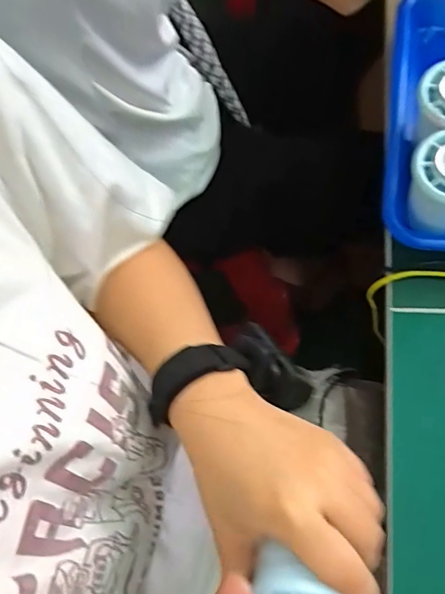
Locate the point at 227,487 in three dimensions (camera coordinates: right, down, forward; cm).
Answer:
(0.4, 10.6, 22.7)

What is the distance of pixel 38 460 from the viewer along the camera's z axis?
217 mm

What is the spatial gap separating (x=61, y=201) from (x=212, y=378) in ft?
0.416

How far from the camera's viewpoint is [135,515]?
0.298 metres

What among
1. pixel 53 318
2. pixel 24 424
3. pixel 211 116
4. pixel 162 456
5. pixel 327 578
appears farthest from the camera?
pixel 211 116

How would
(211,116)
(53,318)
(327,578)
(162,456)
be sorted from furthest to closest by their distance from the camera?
1. (211,116)
2. (162,456)
3. (53,318)
4. (327,578)

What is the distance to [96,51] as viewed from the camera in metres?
0.450

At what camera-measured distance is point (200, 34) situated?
0.576 meters

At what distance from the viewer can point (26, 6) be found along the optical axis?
0.403 m

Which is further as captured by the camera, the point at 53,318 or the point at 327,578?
the point at 53,318

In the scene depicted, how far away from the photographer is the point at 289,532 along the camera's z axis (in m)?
0.195

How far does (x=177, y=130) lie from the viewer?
1.794ft

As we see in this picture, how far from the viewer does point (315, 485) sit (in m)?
0.203

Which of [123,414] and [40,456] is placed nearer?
[40,456]

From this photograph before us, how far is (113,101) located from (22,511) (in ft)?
1.241

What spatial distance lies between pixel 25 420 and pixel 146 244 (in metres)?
0.164

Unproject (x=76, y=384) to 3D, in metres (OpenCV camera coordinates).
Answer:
(-0.072, 0.052, 0.248)

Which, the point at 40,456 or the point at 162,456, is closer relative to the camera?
the point at 40,456

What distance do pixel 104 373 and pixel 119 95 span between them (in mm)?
307

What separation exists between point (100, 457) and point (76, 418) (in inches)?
1.36

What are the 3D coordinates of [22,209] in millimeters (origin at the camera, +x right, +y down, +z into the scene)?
(-101, -39, 284)

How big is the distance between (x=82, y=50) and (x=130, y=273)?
0.209m

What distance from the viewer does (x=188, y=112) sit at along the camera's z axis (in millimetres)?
554
